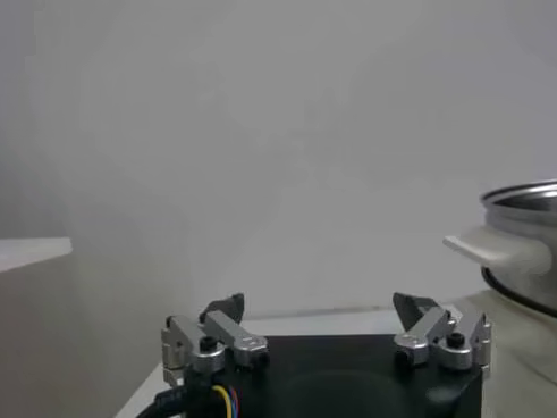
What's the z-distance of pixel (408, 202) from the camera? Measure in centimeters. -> 63.9 cm
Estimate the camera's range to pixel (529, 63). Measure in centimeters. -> 58.3 cm
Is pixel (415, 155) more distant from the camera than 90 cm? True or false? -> false
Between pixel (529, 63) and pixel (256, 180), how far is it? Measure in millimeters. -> 492 mm
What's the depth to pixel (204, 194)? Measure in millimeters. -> 679 mm
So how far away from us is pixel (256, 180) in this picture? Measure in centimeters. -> 66.4 cm
